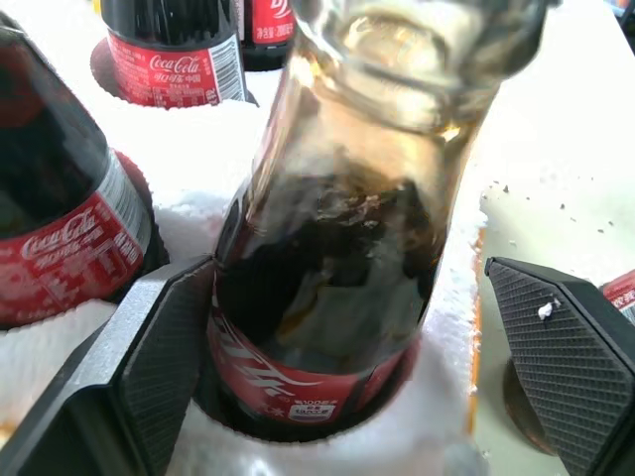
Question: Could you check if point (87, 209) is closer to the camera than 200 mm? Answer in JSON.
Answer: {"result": true}

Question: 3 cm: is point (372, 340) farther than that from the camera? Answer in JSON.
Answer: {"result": true}

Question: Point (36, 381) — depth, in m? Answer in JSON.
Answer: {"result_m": 0.08}

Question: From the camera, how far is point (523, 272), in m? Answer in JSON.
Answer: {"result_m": 0.09}

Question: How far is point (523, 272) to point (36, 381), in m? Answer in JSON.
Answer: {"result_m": 0.11}

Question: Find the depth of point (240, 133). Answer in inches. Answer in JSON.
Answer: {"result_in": 6}

